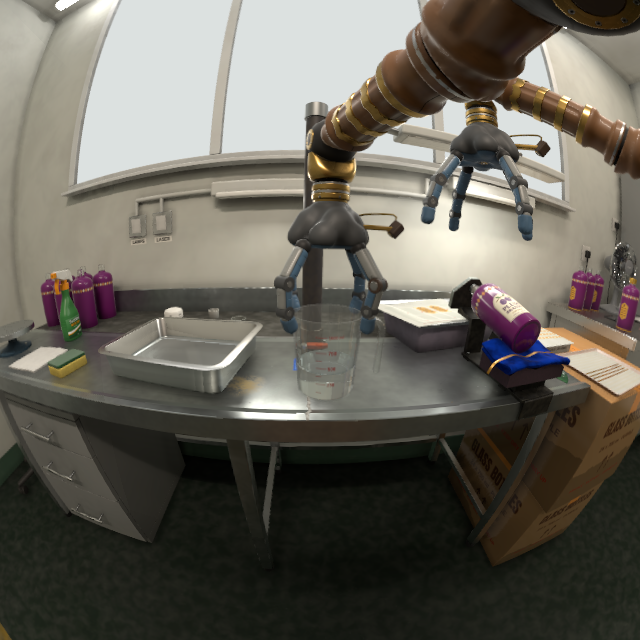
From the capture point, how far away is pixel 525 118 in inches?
31.55

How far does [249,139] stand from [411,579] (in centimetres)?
166.5

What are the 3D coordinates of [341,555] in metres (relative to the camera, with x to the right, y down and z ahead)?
(0.079, 0.864, 0.775)

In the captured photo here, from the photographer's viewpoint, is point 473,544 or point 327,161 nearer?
point 327,161

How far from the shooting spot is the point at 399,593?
23.56 inches

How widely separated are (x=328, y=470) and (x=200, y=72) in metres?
1.840

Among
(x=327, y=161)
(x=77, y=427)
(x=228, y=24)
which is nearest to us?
(x=327, y=161)

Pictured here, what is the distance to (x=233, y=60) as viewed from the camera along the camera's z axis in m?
0.721

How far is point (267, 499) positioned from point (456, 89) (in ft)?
3.663

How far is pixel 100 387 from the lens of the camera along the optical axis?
1.446 ft

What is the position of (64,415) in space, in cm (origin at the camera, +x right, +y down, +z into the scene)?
(-67.7, 25.3, 49.4)

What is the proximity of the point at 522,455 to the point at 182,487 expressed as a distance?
1345 mm

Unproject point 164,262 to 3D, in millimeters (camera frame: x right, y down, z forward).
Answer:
(-602, -223, 958)

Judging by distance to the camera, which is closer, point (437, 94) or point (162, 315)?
point (437, 94)

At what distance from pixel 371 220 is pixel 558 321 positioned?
40.25 inches

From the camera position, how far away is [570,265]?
3.350 feet

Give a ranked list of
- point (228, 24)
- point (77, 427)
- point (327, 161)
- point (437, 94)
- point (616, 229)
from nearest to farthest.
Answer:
point (437, 94) < point (327, 161) < point (77, 427) < point (228, 24) < point (616, 229)

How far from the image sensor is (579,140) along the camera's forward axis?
0.760 feet

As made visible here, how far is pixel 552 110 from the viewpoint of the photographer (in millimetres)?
236

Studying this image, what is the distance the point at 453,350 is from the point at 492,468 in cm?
56.2

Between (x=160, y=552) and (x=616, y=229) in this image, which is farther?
(x=616, y=229)

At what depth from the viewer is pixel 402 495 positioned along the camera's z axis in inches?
41.40

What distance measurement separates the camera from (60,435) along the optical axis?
0.516 m
